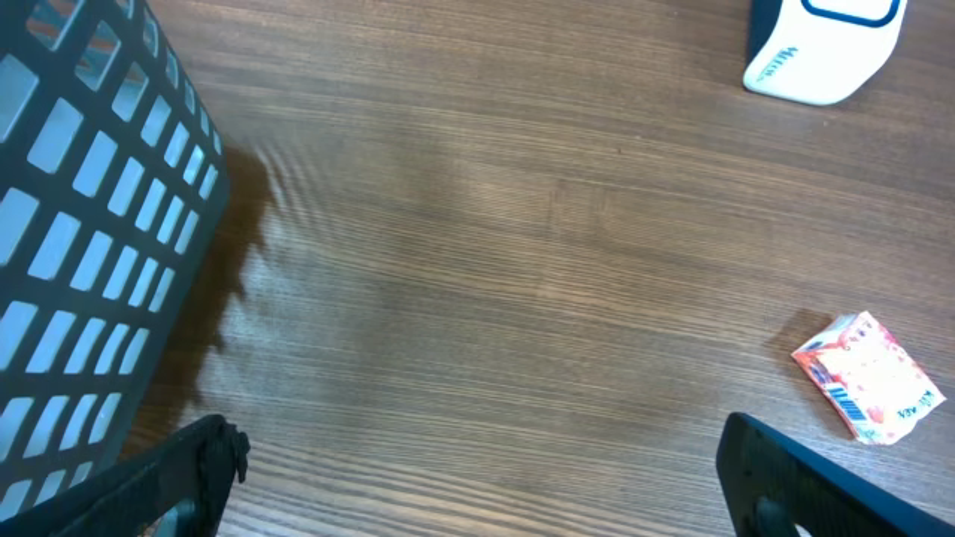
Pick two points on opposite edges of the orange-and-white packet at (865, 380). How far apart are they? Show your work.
True size ≈ 5.5 cm
Opposite edges: (834, 405), (903, 351)
Size in pixels = √((903 - 834)² + (405 - 351)²) = 88 px
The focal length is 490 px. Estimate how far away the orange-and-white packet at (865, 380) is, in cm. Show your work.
Depth = focal length · true size / size in pixels = 490 · 5.5 / 88 = 30.6 cm
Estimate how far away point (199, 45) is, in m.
0.376
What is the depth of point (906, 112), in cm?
40.9
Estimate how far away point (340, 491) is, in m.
0.300
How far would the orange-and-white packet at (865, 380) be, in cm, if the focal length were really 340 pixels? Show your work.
Depth = focal length · true size / size in pixels = 340 · 5.5 / 88 = 21.2 cm
